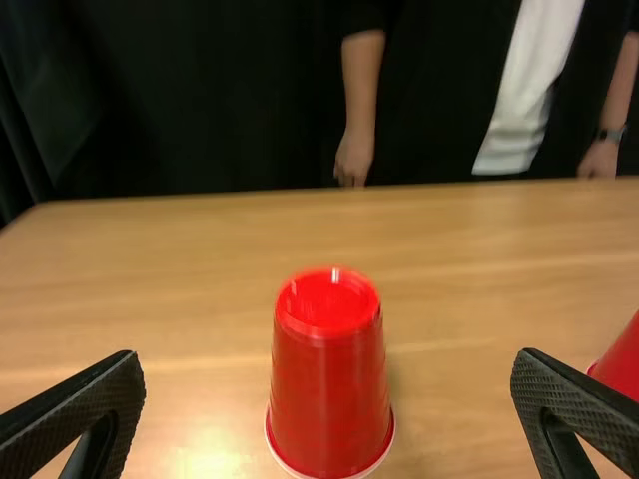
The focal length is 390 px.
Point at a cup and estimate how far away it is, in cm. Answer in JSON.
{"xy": [329, 426], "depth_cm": 22.5}
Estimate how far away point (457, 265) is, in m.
0.46
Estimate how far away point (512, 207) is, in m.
0.59
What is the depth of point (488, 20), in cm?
60.0
